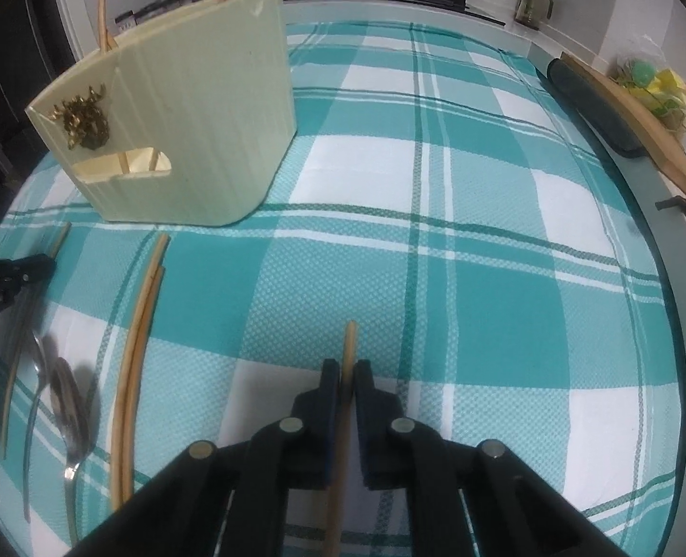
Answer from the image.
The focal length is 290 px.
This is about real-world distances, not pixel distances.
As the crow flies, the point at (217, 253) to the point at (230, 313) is 4 centimeters.
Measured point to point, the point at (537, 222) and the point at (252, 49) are 21 centimeters apart.
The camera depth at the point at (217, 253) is 16 centimeters.
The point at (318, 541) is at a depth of 9 centimeters.
